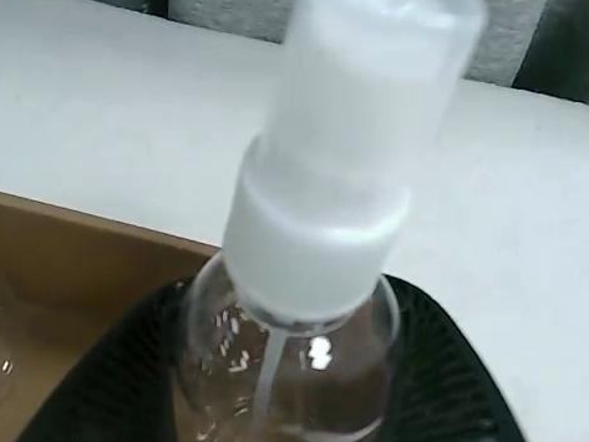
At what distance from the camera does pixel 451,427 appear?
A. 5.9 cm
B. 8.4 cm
B
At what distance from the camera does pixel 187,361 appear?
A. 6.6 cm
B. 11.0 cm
B
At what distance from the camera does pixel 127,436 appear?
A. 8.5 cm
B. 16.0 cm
A
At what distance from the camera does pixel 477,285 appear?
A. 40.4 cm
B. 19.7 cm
B
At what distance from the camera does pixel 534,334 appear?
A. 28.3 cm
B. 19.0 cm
B
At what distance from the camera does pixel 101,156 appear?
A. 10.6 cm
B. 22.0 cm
B
